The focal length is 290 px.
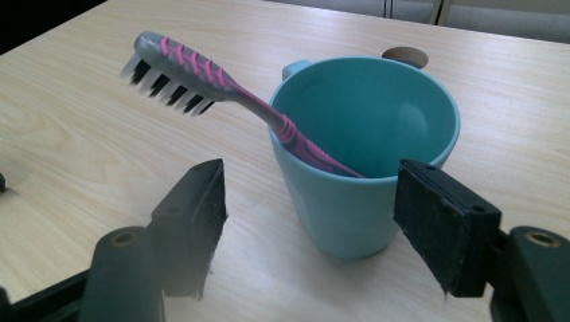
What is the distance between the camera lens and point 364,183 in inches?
4.35

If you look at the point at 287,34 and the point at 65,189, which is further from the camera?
the point at 287,34

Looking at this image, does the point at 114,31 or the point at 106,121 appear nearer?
the point at 106,121

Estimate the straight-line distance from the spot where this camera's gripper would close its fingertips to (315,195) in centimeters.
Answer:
2.2

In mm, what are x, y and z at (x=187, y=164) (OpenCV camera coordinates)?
(-87, 3, 263)

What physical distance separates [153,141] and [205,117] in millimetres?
55

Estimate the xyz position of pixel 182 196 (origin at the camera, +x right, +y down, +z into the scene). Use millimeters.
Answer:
(-26, 9, 74)

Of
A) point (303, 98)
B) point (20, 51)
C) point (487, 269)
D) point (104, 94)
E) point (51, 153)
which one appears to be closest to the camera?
point (487, 269)

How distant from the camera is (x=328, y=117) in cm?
19.0

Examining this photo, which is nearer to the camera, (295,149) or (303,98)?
(295,149)

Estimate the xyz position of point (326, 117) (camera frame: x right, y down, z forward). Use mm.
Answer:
(27, -28, 189)

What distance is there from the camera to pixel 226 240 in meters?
0.211

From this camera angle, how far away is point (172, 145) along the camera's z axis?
0.280m

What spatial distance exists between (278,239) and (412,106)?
0.123 meters

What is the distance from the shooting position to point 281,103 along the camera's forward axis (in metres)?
0.157

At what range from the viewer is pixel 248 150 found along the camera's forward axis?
266 mm

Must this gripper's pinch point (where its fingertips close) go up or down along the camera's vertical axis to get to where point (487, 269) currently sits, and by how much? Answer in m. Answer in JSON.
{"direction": "down", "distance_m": 0.019}

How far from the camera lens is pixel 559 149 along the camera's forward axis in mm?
230

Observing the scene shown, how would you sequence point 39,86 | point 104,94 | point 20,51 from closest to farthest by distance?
point 104,94, point 39,86, point 20,51

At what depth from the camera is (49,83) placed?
14.96 inches

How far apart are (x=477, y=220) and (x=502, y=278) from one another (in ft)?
0.045

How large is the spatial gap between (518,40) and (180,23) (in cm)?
44.8

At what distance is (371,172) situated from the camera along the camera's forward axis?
21.2 cm

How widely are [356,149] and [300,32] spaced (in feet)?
0.813

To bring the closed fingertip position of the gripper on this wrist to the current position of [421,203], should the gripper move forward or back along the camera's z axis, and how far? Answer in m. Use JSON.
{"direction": "back", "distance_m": 0.031}

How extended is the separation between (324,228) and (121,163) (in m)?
0.210

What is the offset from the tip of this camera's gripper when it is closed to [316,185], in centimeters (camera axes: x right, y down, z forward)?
(0.5, 0.4, 1.1)
